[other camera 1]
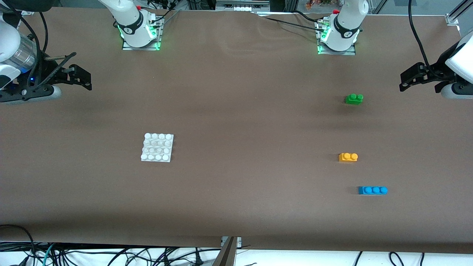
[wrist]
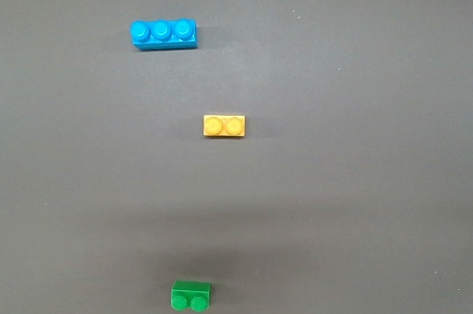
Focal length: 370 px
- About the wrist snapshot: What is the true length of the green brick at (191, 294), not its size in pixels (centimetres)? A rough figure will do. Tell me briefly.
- About 6cm.
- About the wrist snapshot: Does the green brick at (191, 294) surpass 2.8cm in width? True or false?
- true
